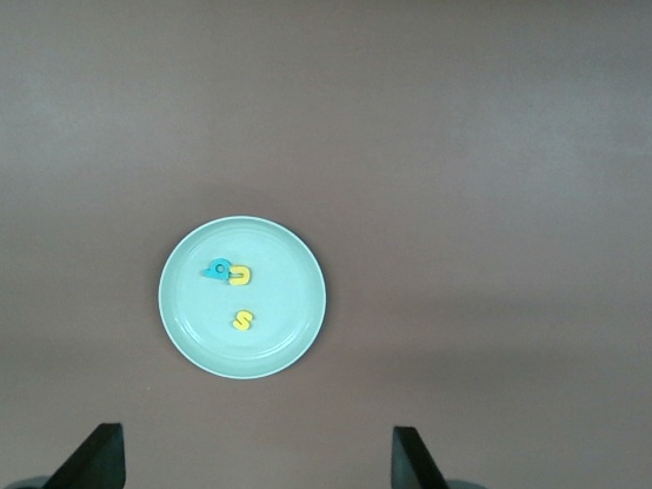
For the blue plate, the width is 19.8 cm.
